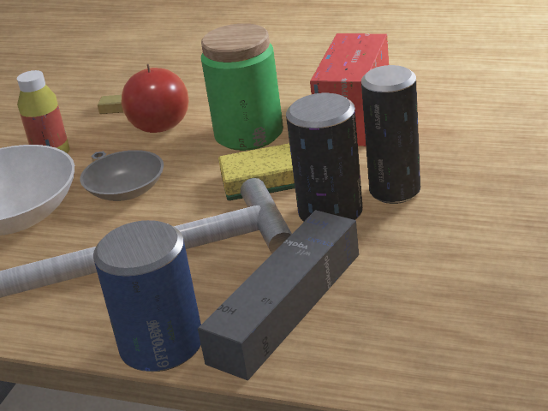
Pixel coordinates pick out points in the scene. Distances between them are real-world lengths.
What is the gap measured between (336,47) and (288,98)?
0.113 m

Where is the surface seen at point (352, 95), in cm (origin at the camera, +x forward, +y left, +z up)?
(105.3, -8.6, 12.1)

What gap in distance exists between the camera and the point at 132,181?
107.2cm

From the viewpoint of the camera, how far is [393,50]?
4.234ft

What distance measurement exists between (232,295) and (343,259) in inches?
4.92

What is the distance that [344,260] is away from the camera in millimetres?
889

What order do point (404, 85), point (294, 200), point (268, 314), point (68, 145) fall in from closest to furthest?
point (268, 314) < point (404, 85) < point (294, 200) < point (68, 145)

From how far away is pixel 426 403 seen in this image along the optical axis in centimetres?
74.3

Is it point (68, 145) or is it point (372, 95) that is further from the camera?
point (68, 145)

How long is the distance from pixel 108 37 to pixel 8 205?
469 mm

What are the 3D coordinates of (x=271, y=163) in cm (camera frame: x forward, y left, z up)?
(102.7, 0.2, 4.4)

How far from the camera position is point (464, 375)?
764mm

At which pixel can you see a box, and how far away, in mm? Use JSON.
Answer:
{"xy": [278, 294], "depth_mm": 811}

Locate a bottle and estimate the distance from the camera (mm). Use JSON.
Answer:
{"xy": [40, 112], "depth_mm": 1110}

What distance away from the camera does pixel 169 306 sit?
0.775 metres

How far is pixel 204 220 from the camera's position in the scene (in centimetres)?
95.0

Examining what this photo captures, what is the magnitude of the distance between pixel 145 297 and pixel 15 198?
0.371m

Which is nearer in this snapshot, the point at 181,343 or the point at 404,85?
the point at 181,343

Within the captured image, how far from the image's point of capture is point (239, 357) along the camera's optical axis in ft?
2.546
